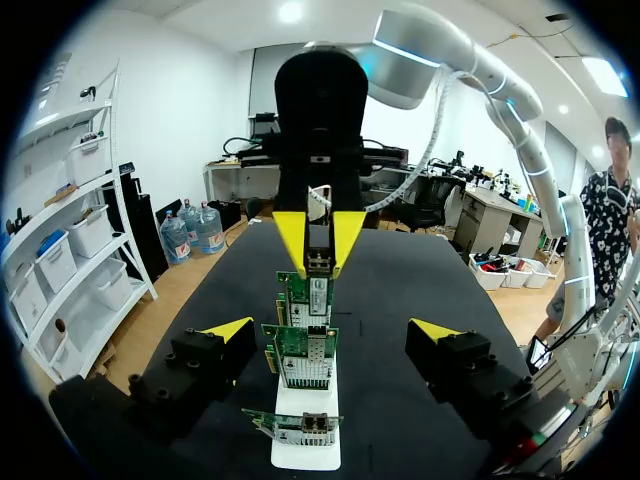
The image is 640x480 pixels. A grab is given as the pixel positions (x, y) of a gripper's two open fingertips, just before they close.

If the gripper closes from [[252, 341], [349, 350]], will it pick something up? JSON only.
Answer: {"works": true}

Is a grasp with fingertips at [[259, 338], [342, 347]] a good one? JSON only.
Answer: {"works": true}

